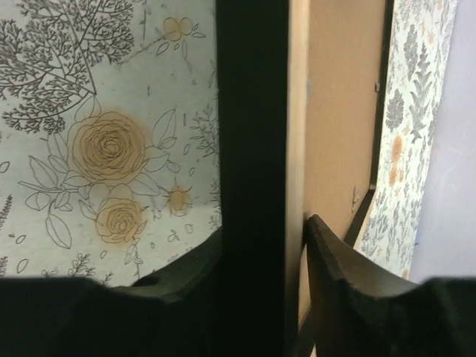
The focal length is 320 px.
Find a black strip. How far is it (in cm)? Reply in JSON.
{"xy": [252, 21], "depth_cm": 7.9}
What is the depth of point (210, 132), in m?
0.219
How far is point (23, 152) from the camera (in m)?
0.144
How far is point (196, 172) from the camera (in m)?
0.217
